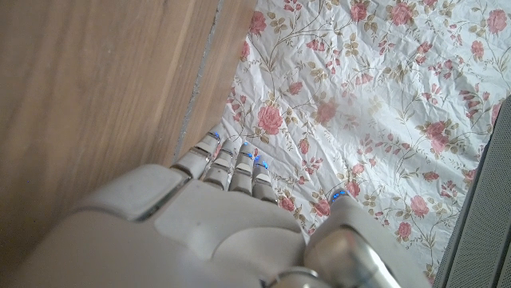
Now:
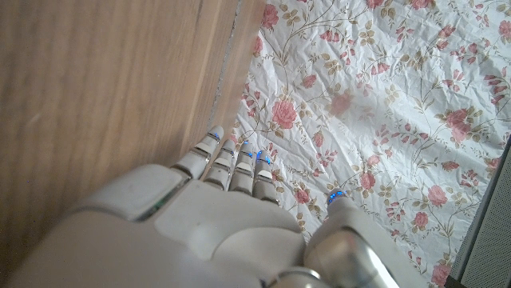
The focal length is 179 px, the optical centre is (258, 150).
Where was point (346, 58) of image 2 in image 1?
[332, 68]
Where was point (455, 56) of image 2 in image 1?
[433, 71]
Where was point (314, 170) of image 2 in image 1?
[300, 178]
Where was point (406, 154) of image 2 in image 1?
[389, 163]
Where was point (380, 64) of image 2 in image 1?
[364, 75]
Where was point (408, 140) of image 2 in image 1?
[391, 150]
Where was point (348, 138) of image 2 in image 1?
[333, 146]
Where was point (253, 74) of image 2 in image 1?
[240, 79]
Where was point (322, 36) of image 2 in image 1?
[308, 45]
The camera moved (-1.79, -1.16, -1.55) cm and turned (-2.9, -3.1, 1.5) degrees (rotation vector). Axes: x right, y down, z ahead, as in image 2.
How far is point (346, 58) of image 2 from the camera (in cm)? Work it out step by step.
Same point in image 1: (332, 68)
Lens distortion: small, but non-square pixels can throw off triangulation
Depth by eye ≈ 52.3 cm
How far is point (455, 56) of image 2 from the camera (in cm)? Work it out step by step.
Same point in image 1: (433, 71)
Lens distortion: small, but non-square pixels can throw off triangulation
Depth by eye ≈ 50.6 cm
